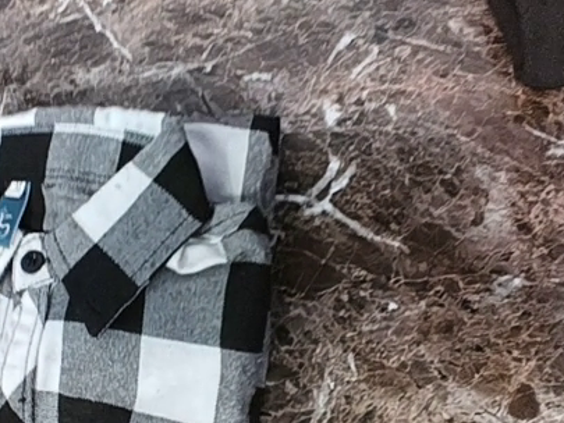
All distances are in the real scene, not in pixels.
[INFO] Distance (the point at (354,292), the point at (280,106)): 4.1 inches
[INFO] the point at (280,106) depth: 9.7 inches
[INFO] straight-line distance the point at (261,356) to the point at (227,184): 3.1 inches
[INFO] farther of the point at (358,173) and the point at (167,290): the point at (358,173)
[INFO] nearest pick (the point at (261,356), the point at (354,292)): the point at (261,356)
[INFO] the point at (227,184) z-depth: 8.5 inches
[INFO] the point at (105,309) depth value: 7.6 inches
